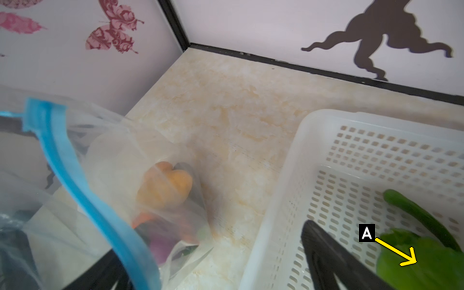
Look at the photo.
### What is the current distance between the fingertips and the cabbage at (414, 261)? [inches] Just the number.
8.0

